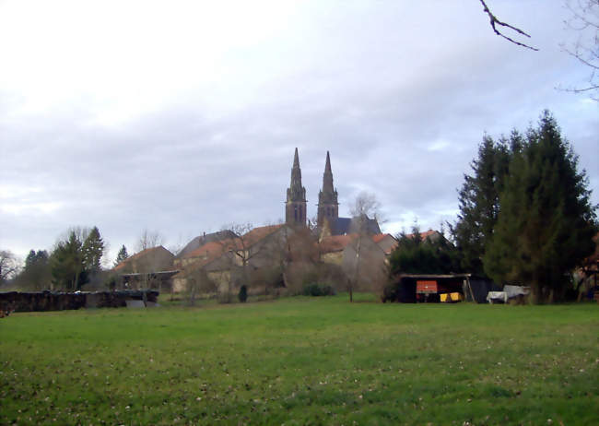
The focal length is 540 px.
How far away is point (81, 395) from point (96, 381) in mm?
1017

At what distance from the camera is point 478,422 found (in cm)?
647

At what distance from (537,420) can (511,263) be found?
28.5 metres

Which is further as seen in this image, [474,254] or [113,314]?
[474,254]

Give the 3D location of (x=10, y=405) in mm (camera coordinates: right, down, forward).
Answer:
(-4055, 2697, 7523)

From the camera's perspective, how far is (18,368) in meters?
10.3

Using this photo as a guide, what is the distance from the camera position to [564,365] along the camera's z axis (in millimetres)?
9445

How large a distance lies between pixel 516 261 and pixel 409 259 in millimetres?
9253

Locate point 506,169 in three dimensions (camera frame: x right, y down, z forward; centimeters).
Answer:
(1516, -321, 3928)

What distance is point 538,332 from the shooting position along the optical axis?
1539 centimetres

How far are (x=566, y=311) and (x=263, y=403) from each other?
2285 cm

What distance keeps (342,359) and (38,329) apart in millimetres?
13520

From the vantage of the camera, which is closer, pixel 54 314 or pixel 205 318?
pixel 205 318

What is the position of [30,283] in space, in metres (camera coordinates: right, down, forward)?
(-31.60, 8.29, 63.06)

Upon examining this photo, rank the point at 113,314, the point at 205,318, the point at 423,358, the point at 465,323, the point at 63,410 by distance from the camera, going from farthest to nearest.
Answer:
the point at 113,314
the point at 205,318
the point at 465,323
the point at 423,358
the point at 63,410

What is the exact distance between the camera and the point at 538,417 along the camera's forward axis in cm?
656

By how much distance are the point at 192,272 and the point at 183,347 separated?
38.8 meters

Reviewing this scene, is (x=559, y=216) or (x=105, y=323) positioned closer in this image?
(x=105, y=323)

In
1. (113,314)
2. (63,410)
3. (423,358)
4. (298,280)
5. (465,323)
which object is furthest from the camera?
(298,280)

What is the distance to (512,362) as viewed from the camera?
9.91m

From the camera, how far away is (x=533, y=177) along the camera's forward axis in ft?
108

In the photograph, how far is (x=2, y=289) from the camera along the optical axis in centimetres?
6625

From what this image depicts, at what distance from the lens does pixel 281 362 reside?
35.1 ft
